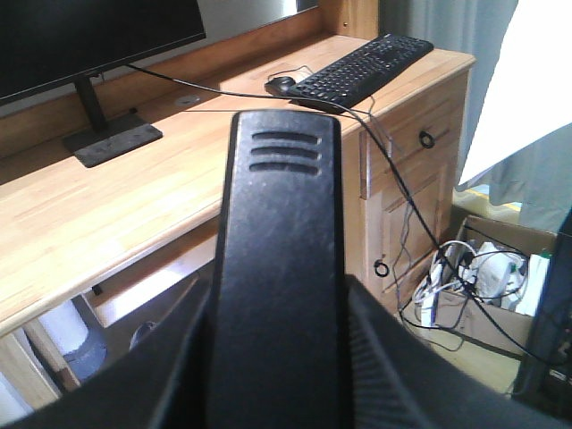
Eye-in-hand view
Work out how far the stapler near [284, 224] is from the camera's viewpoint. [inches] -> 4.3 inches
please estimate depth for the spot at pixel [352, 21]
[inches] -> 54.1 inches
Between the spot at pixel [483, 399] and the spot at pixel [182, 78], which is at greater depth? -> the spot at pixel [182, 78]
Estimate how far from the lens the spot at pixel [207, 139] is. [inches] -> 36.5 inches
Find the distance between the spot at pixel [51, 59] and the camera. [inches] -> 32.2 inches
